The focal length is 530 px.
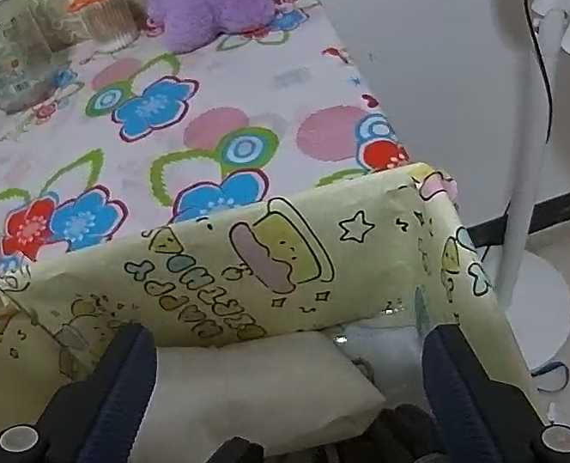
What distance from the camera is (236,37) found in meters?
0.51

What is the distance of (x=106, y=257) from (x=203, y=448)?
0.08 metres

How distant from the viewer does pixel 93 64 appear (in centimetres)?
55.5

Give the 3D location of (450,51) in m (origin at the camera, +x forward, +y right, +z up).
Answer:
(0.732, 0.248, 0.267)

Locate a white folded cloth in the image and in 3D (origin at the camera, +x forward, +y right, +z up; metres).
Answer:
(258, 393), at (0.178, -0.009, -0.056)

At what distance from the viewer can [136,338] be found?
0.358 feet

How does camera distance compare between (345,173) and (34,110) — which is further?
(34,110)

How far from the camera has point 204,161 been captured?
15.06 inches

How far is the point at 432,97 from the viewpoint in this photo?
2.583 feet

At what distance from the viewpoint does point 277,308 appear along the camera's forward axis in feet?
0.73

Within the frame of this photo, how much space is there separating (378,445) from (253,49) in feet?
1.30

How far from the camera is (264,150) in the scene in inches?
14.76

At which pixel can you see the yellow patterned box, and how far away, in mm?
(258, 265), 206 mm

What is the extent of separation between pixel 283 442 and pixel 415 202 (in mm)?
98

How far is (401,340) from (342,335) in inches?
1.06

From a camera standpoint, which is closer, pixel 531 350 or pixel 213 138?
pixel 213 138

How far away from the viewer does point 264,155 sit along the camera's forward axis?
1.213 feet

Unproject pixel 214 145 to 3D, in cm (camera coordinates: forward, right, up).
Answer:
(39.2, -5.3, 6.4)
